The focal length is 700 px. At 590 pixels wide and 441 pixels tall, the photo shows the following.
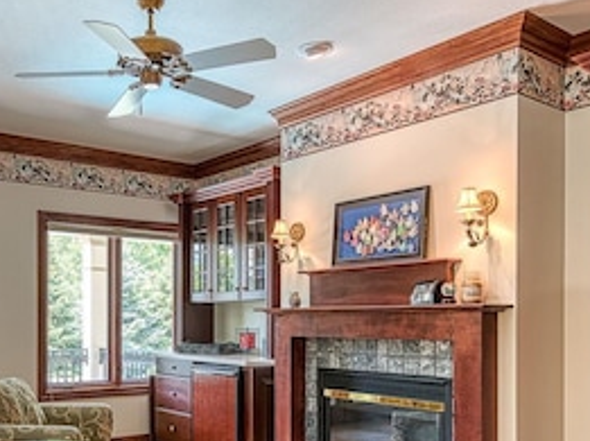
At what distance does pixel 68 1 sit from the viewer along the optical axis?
11.0 feet

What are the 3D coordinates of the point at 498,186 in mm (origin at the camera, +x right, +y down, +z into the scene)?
(1035, -152, 3980)

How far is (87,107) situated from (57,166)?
1.14 m

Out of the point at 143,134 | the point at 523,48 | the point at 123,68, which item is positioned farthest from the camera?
the point at 143,134

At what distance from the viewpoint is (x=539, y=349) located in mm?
3948

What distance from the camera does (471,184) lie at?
410cm

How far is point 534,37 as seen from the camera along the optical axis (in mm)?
4015

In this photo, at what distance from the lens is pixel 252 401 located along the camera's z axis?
535cm

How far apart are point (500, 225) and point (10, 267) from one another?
376 centimetres

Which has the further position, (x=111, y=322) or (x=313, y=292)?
(x=111, y=322)

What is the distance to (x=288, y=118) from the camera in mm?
5201

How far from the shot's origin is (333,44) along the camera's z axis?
13.4ft

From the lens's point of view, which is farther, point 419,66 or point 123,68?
point 419,66

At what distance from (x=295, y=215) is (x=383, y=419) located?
154 cm

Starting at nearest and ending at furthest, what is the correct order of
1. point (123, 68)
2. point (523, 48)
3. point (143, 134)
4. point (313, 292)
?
point (123, 68)
point (523, 48)
point (313, 292)
point (143, 134)

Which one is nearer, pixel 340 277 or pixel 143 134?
pixel 340 277

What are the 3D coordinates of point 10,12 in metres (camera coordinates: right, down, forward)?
(-1.40, -1.01, 3.43)

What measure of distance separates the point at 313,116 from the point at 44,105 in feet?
6.19

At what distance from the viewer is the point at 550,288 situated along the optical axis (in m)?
4.06

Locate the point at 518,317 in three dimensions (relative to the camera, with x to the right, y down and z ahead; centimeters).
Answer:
(113, 52, 385)

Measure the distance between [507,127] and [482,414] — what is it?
1.49 m

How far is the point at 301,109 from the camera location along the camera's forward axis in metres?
5.07

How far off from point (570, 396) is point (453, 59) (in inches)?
77.0
